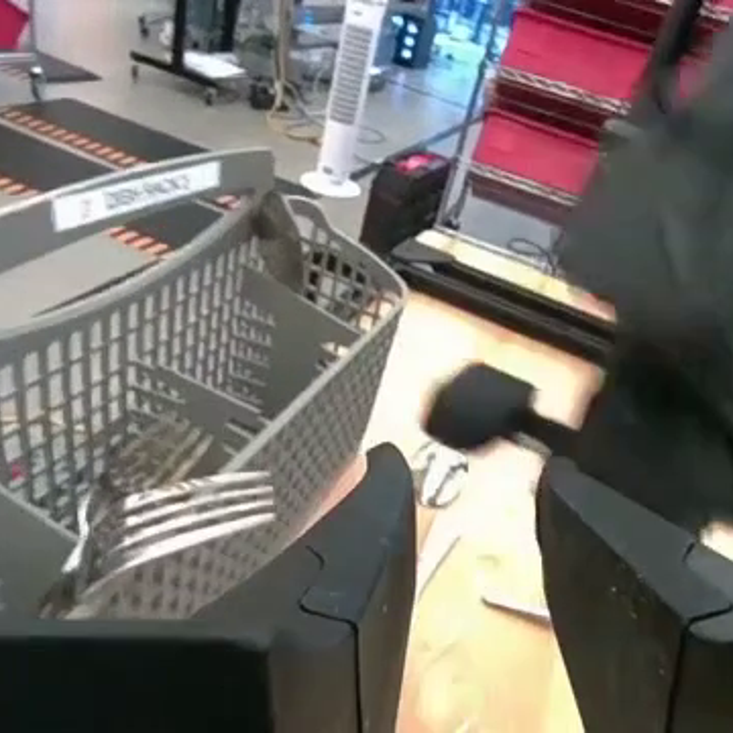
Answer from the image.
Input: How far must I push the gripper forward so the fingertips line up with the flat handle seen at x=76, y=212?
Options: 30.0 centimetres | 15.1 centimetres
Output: 15.1 centimetres
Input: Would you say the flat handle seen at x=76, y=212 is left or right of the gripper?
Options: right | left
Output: left
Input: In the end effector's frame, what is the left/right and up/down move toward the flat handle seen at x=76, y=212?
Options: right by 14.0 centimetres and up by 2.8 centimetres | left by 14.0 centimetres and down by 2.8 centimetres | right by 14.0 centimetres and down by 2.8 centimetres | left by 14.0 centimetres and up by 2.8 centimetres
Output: left by 14.0 centimetres and up by 2.8 centimetres
